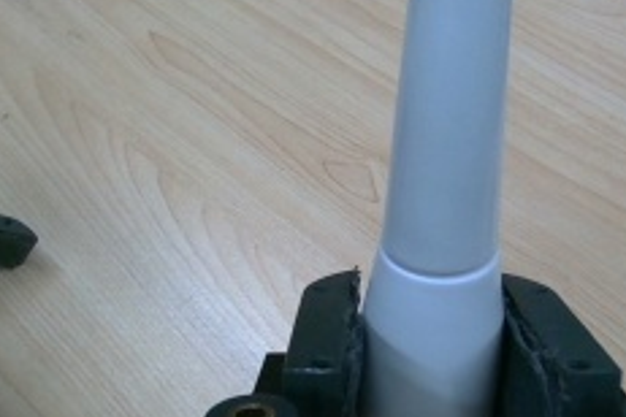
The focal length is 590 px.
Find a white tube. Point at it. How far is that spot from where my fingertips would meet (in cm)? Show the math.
Where the fingertips would meet: pixel (419, 318), depth ≈ 11.2 cm
White tube: pixel (432, 310), depth ≈ 8.4 cm
Ahead = object depth - fingertip depth = 8.4 - 11.2 = -2.8 cm
Right of the fingertips ≈ 0.0 cm
Down from the fingertips ≈ -0.3 cm
Distance = √(ahead² + right² + down²) = √((-2.8)² + 0.0² + (-0.3)²) = 2.8 cm
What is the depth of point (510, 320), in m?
0.091
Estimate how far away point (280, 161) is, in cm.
26.1
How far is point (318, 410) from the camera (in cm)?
7.5
